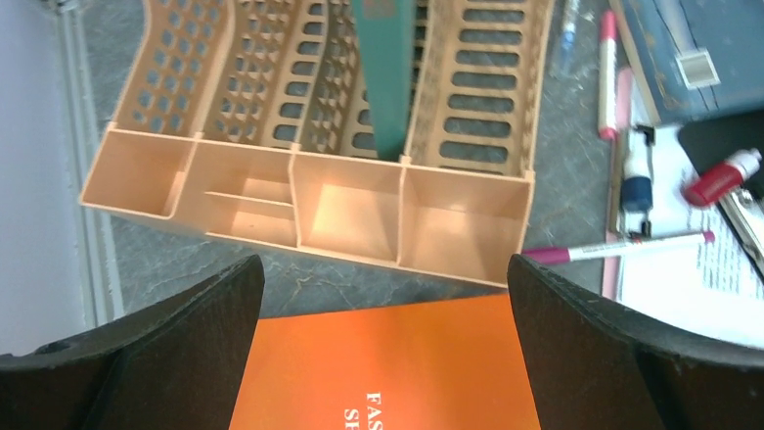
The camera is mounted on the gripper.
Question: The red-capped bottle's position minus the fingertip position, in camera axes x right, y down, z forward, units of millimeters: what is it?
Answer: (256, -49, 158)

Question: The camera defines the axes x right, y down, z forward. What's the position of the thick book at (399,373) relative to it in millimeters?
Answer: (6, 111, 287)

